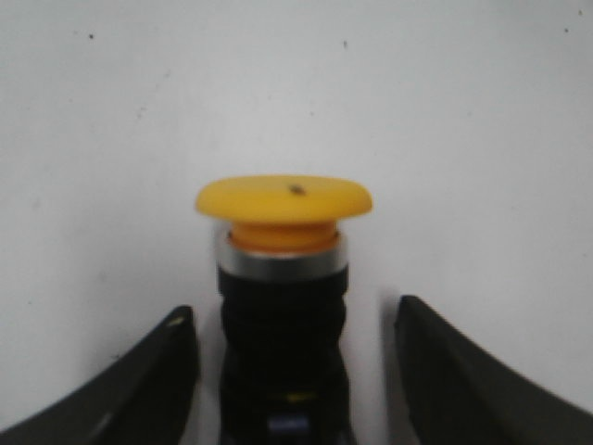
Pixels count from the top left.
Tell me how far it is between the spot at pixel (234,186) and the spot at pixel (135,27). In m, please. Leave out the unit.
0.058
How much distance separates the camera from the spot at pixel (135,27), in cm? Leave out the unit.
13.1
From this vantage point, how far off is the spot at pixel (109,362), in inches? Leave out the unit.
3.4
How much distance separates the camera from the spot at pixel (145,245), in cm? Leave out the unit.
12.9
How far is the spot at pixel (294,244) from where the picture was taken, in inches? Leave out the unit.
3.9
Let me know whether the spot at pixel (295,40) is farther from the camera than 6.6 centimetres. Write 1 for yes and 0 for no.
1
